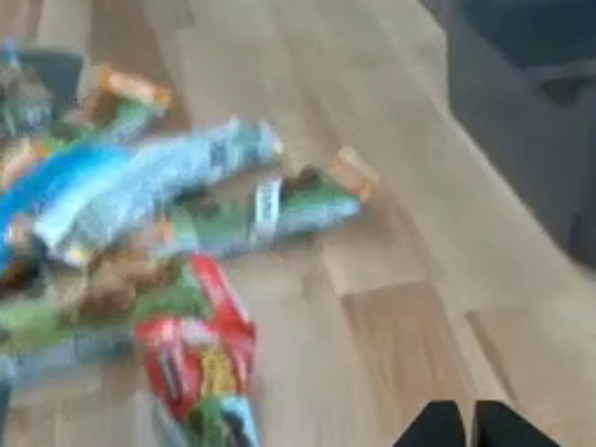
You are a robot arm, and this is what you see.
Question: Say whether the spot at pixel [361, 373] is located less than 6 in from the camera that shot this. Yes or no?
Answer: no

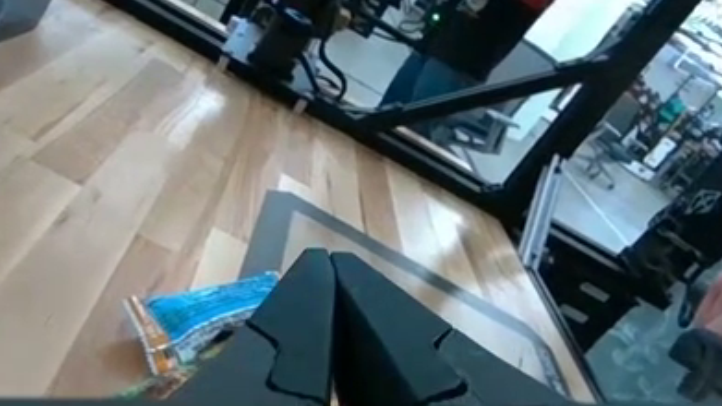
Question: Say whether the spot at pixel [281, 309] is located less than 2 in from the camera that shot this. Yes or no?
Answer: no

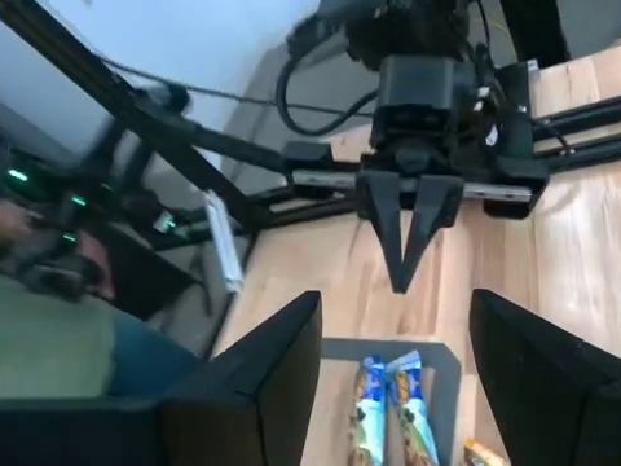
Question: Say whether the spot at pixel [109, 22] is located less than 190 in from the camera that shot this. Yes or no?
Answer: yes

